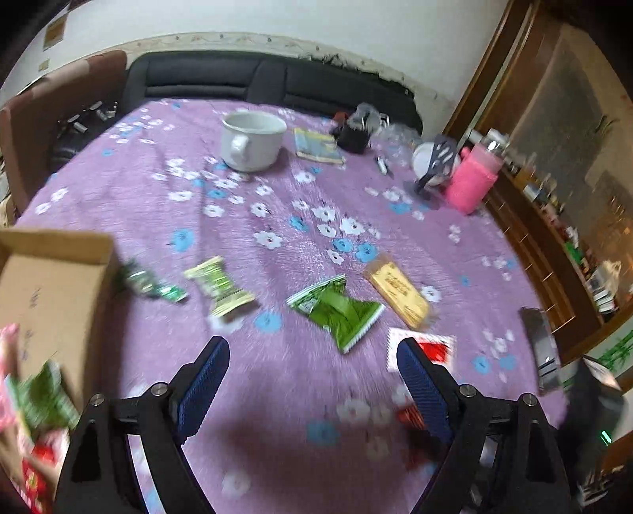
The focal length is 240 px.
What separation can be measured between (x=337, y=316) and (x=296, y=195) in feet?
0.545

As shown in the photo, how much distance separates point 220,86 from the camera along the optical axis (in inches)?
36.97

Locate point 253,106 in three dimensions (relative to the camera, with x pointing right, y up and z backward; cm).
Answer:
(-13.6, 38.1, -45.1)

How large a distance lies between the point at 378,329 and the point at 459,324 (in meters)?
0.116

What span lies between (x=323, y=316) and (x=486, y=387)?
21.0 cm

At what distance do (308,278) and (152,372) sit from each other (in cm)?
15.2

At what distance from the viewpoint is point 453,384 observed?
7.1 cm

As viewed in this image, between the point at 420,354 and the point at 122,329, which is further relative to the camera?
the point at 122,329

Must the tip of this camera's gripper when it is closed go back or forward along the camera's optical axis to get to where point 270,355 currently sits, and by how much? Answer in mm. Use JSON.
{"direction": "forward", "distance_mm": 38}

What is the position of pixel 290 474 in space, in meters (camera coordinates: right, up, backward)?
(-0.014, -0.134, -0.119)

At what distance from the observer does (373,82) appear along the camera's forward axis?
1.061 metres

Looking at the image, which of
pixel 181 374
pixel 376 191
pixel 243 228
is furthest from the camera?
pixel 376 191

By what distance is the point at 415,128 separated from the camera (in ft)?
4.079

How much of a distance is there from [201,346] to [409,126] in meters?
1.584

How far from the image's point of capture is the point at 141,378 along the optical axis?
0.126 meters

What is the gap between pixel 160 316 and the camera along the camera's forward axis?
0.157 metres

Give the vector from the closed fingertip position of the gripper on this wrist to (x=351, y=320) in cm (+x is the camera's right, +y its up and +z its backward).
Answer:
(2.8, 0.0, -4.2)

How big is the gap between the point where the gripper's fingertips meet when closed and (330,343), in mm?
63

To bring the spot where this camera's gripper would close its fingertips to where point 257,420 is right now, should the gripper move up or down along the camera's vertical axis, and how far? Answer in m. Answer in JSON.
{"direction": "down", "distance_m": 0.064}

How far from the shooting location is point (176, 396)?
0.219 feet

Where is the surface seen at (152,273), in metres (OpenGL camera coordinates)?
(-0.134, -0.001, -0.172)

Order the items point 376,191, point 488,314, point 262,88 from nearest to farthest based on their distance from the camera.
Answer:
point 488,314 < point 376,191 < point 262,88

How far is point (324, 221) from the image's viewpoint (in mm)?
267

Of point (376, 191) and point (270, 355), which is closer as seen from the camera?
point (270, 355)

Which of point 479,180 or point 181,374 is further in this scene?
point 479,180

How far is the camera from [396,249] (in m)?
0.280

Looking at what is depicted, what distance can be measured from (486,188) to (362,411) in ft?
1.485
